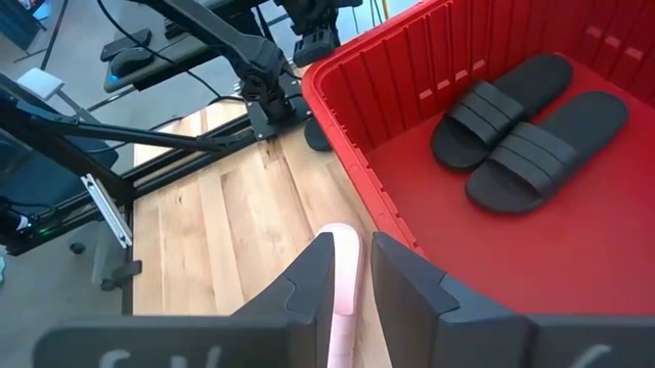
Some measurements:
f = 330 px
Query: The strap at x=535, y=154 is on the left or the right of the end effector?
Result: right
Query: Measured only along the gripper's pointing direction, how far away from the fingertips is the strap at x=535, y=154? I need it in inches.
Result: 12.4in
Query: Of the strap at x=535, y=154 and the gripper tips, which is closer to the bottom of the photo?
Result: the gripper tips
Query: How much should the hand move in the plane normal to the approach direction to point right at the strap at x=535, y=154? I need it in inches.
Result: right by 10.2in, down by 2.2in
